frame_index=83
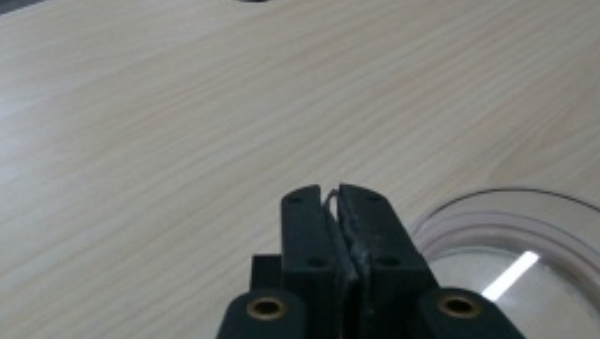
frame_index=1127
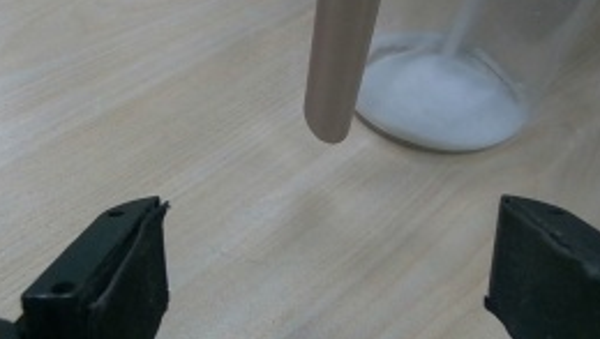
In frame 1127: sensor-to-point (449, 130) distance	0.179 meters
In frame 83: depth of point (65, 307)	0.235 meters
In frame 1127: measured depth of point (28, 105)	0.196 meters
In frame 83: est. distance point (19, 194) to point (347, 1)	0.295 meters
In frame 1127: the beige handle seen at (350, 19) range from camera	0.128 meters
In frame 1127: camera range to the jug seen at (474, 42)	0.153 meters
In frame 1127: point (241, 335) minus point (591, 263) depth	0.069 meters
